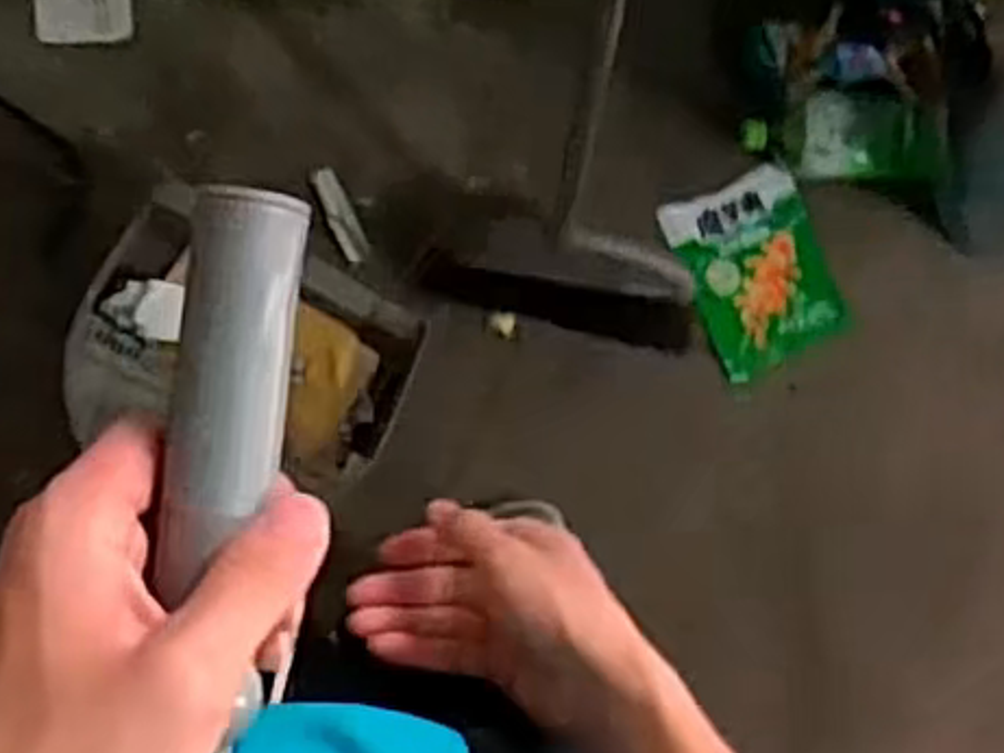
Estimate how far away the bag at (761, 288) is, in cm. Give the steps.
Edge pixels: (720, 188), (792, 356)
Physical span ≈ 19.3 cm
Span in pixels = √((792 − 720)² + (356 − 188)²) = 183 px
Focal length ≈ 1340 px
Distance from the camera = focal length × physical span ÷ span in pixels = 1340 × 19.3 ÷ 183 = 141.3 cm
